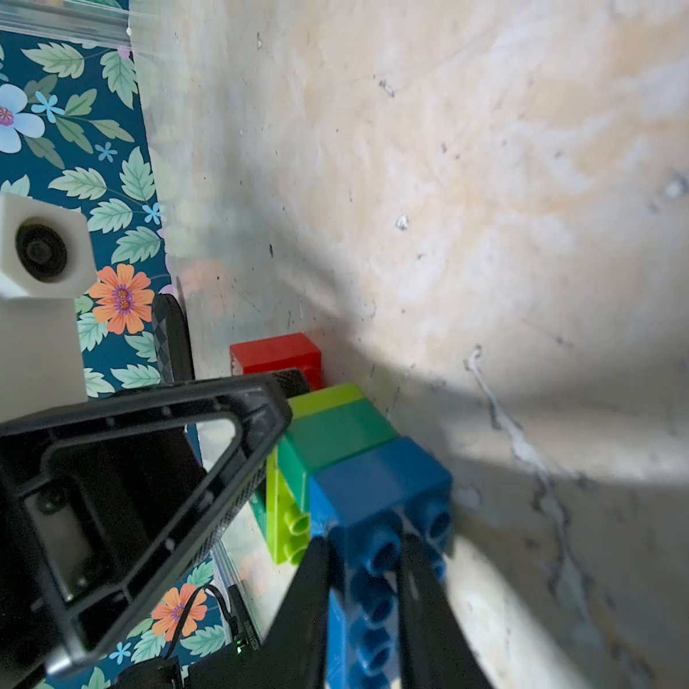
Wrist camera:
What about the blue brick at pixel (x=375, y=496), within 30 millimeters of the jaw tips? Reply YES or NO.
YES
